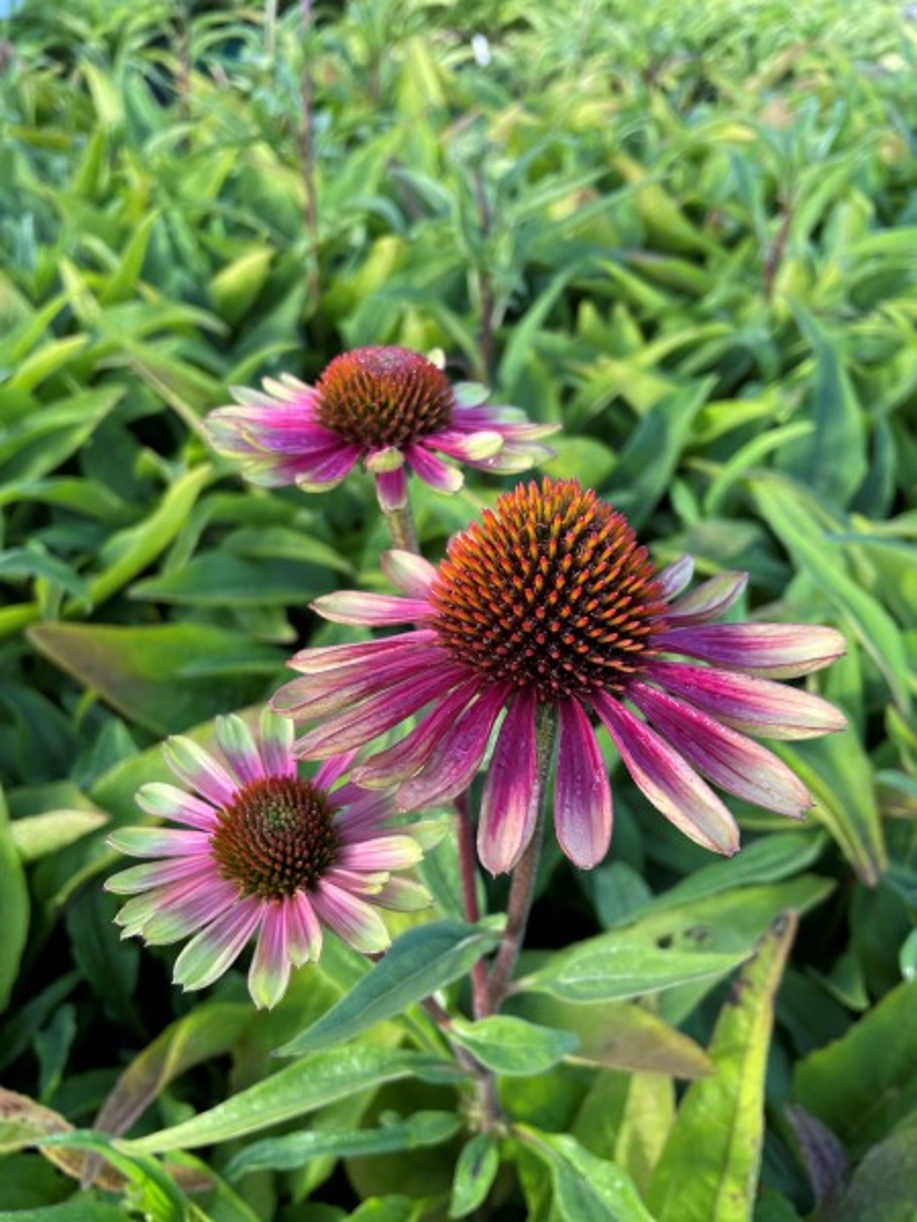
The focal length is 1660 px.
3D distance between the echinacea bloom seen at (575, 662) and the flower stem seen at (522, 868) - 0.04 m
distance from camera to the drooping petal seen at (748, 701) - 0.24 m
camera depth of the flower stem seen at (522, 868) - 0.26 m
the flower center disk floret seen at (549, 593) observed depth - 0.25 m
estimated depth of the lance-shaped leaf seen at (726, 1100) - 0.31 m
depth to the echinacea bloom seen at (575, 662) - 0.25 m
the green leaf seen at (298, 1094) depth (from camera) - 0.30 m
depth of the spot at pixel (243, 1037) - 0.36 m
